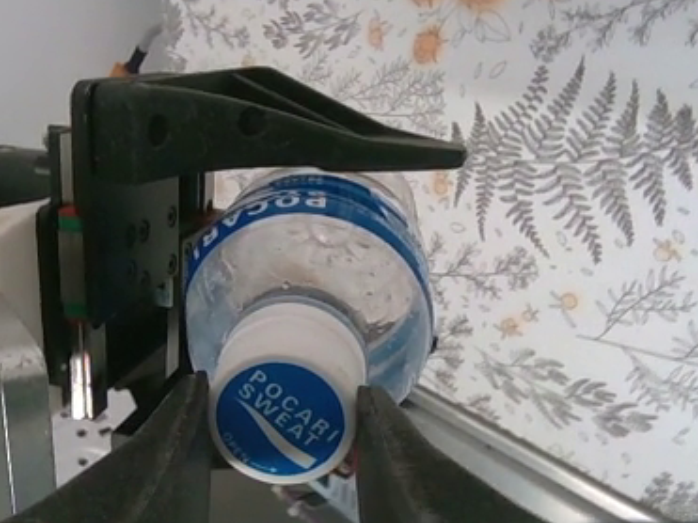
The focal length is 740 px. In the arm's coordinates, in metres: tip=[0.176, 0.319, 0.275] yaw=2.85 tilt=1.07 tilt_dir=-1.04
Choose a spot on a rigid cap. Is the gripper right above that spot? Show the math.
Rigid cap: at (279, 416)
Where the gripper would land: (288, 395)
Gap right in the image ≈ 0.006 m
Gap up in the image ≈ 0.000 m
Image right, in the arm's axes = (cos(yaw), sin(yaw)) = (cos(2.85), sin(2.85)) = (-0.958, 0.287)
Image up, in the arm's axes = (-sin(yaw), cos(yaw)) = (-0.287, -0.958)
Move = gap right * image right + gap up * image up = 0.006 * (-0.958, 0.287) + 0.000 * (-0.287, -0.958) = (-0.006, 0.002) m
Target = tip + move = (0.176, 0.319) + (-0.006, 0.002) = (0.170, 0.321) m
Length of the move = sqrt((-0.006)^2 + 0.002^2) = 0.006 m
Lined up (within 0.02 m)? 0.006 < 0.02, so yes
